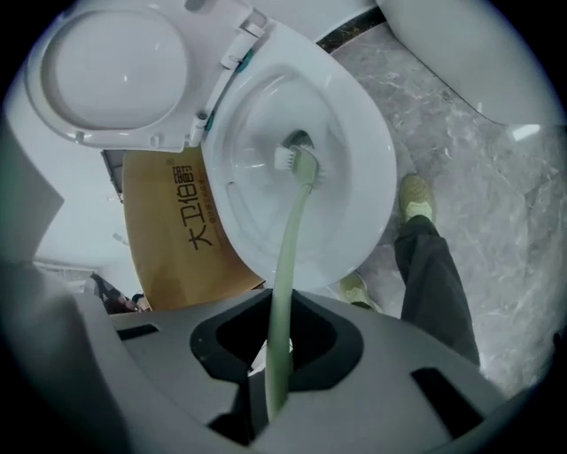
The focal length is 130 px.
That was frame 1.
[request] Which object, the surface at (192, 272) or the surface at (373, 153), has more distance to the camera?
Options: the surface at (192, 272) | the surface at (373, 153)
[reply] the surface at (192, 272)
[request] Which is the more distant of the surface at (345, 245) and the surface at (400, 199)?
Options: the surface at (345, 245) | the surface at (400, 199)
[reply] the surface at (400, 199)
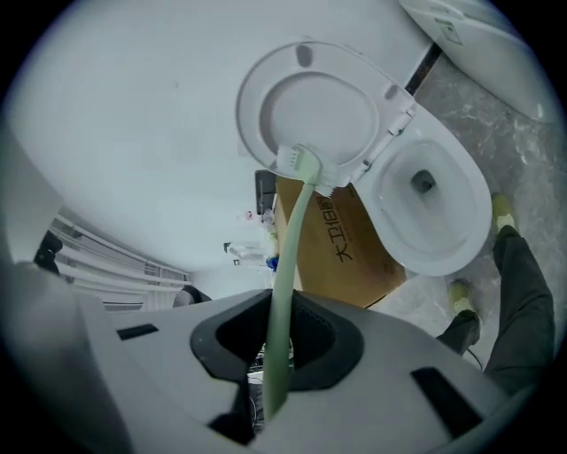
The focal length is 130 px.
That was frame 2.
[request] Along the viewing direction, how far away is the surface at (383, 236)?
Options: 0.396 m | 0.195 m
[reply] 0.396 m
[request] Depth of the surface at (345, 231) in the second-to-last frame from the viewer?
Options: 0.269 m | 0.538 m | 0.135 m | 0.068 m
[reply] 0.135 m
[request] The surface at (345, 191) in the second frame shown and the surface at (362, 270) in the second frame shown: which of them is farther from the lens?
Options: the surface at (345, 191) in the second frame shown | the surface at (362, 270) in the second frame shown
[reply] the surface at (345, 191) in the second frame shown
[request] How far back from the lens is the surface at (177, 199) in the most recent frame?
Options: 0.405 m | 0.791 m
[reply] 0.791 m
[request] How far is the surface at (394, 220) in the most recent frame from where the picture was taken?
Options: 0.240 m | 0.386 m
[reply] 0.386 m
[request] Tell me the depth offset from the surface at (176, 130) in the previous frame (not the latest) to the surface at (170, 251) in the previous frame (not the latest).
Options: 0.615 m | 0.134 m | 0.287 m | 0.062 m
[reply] 0.134 m
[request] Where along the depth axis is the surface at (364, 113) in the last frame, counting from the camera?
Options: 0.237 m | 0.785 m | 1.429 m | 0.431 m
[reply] 0.237 m
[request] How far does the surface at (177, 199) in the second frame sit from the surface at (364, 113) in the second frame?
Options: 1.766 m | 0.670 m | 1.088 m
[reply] 1.088 m
